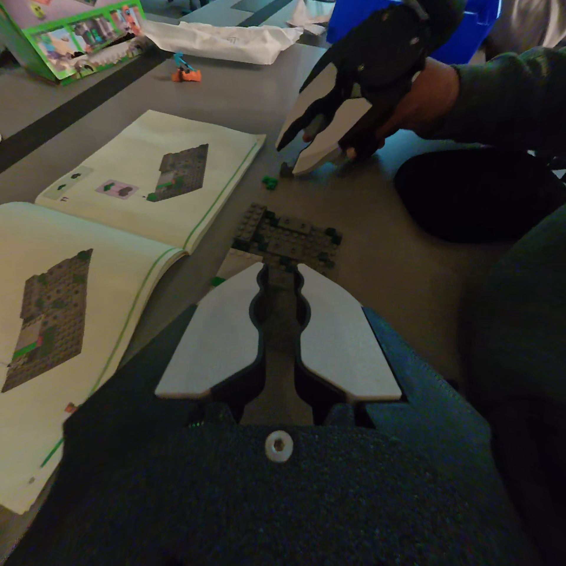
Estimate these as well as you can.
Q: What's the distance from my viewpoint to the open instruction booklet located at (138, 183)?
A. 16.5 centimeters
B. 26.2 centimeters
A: B
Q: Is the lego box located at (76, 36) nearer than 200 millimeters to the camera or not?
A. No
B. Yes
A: A
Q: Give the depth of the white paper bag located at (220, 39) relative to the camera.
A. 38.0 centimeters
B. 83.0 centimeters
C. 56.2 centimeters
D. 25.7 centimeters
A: A
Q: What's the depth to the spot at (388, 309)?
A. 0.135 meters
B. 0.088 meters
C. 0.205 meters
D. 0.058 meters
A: C
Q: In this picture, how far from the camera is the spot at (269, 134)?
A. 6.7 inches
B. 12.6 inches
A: B
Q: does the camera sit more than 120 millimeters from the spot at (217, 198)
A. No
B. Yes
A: B
